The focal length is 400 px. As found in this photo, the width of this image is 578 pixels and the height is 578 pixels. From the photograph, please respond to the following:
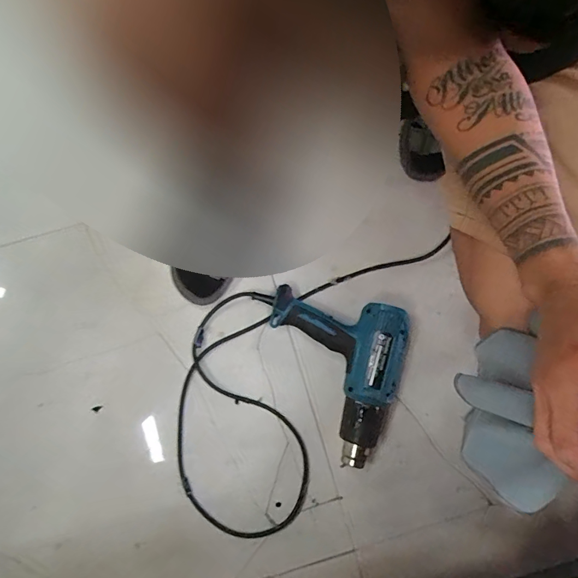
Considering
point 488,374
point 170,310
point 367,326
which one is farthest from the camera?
point 170,310

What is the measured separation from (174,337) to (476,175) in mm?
479

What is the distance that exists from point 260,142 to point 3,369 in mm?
531

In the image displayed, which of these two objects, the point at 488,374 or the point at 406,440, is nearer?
the point at 488,374

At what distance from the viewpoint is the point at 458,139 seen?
0.343 m

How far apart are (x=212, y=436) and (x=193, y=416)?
0.042m

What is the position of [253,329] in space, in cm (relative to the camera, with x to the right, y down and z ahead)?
(-5.5, 6.3, 63.1)

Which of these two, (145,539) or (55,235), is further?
(55,235)

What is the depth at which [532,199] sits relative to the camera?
0.300 m

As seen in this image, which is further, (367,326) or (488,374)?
(367,326)

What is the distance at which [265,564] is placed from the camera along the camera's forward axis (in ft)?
1.924

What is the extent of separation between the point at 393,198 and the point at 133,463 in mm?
570

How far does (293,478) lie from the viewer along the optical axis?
0.600 m

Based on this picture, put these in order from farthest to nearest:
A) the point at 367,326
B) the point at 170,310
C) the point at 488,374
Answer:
the point at 170,310
the point at 367,326
the point at 488,374

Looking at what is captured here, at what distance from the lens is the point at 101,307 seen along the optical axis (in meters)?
0.659

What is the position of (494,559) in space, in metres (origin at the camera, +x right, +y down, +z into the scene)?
(0.283, 0.373, 0.557)

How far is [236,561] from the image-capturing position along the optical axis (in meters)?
0.589

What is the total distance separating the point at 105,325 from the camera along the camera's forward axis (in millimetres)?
657

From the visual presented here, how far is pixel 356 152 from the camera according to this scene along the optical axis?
69.1 centimetres

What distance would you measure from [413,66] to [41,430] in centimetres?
68.5

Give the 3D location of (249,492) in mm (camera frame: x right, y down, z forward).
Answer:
(-58, 300, 596)

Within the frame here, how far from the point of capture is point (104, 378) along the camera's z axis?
0.632 meters

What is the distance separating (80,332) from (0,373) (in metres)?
0.132
